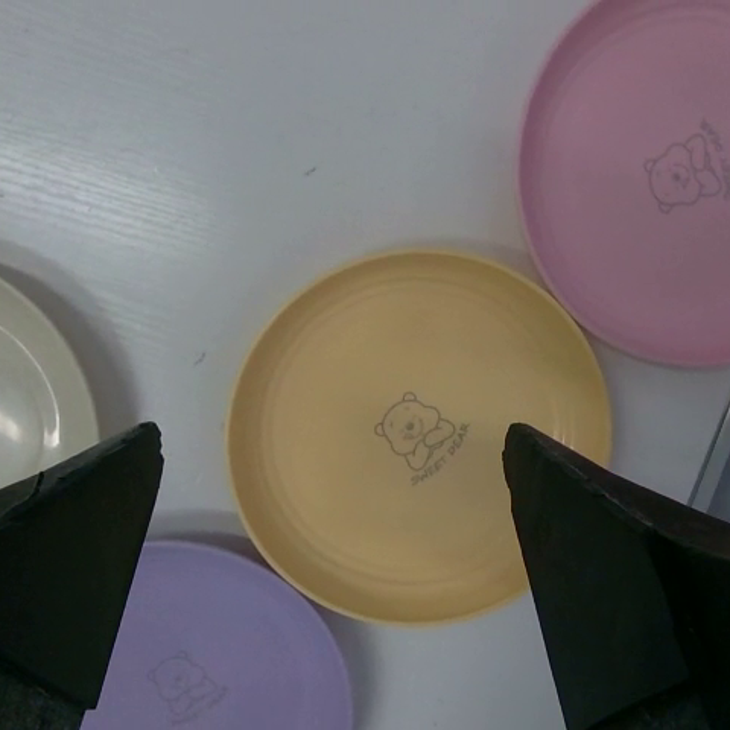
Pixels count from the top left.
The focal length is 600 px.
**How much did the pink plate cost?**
Can't tell from the photo.

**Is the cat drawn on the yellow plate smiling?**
It's a bear, not a cat.

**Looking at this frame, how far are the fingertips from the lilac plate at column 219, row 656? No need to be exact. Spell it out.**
two hundred fifty-one millimetres

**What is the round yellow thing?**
It is a plate.

